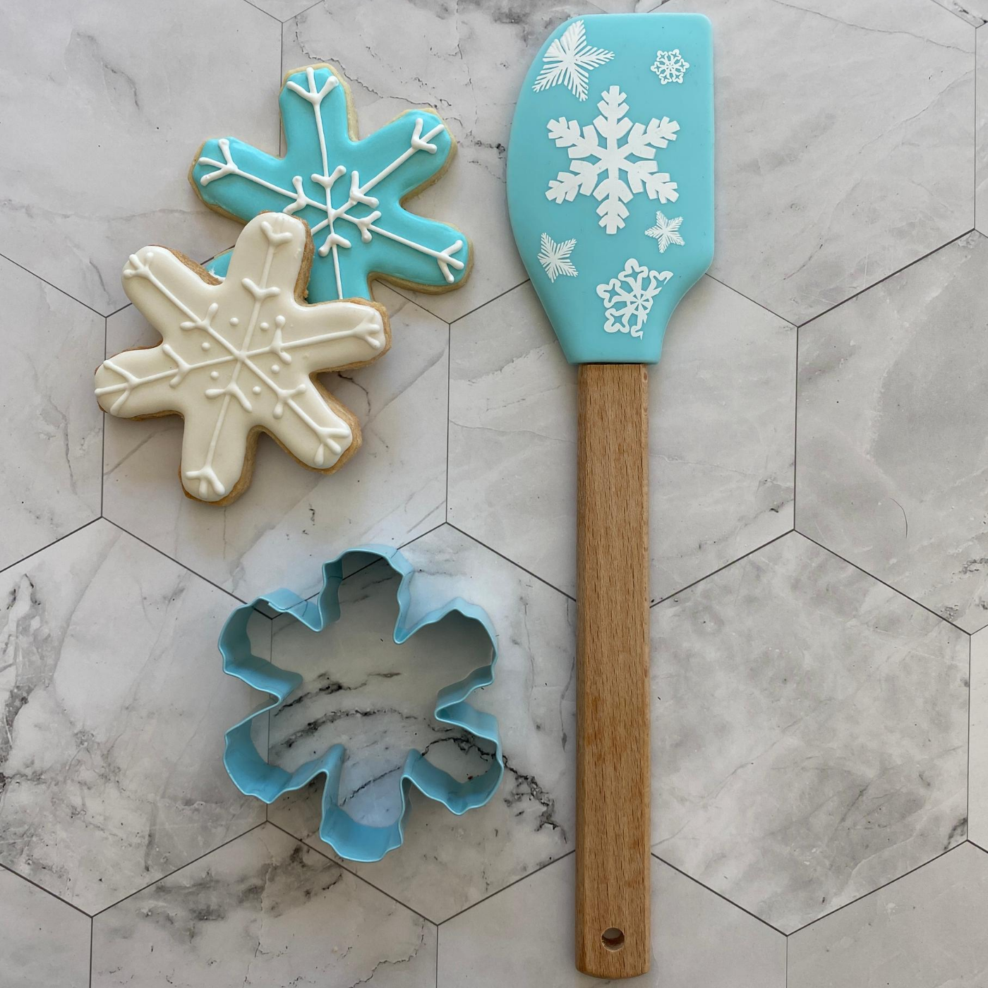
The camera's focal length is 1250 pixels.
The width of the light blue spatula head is 0.062 m.
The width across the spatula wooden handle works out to 0.019 m.
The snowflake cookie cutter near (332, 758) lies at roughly 0.375 m from the camera.
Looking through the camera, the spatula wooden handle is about 0.374 m away.
